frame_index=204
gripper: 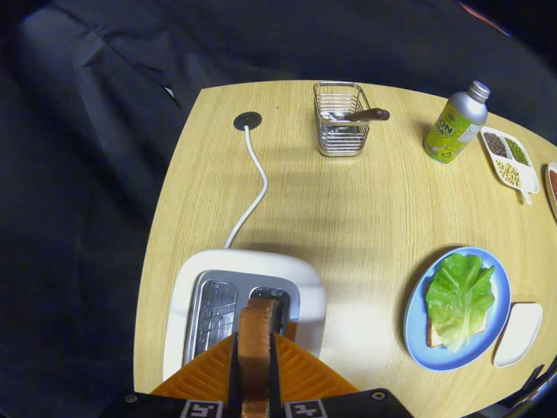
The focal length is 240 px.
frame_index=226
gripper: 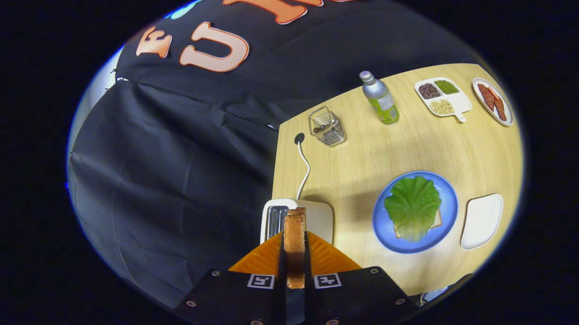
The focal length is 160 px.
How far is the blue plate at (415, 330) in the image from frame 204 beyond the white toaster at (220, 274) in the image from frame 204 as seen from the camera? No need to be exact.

7 cm.

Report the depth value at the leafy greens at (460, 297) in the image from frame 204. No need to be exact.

Roughly 25 cm from the viewpoint.

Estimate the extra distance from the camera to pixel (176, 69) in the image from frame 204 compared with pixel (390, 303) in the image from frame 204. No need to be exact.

Roughly 30 cm.

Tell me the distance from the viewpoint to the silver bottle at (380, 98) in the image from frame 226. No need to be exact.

The depth is 27 cm.

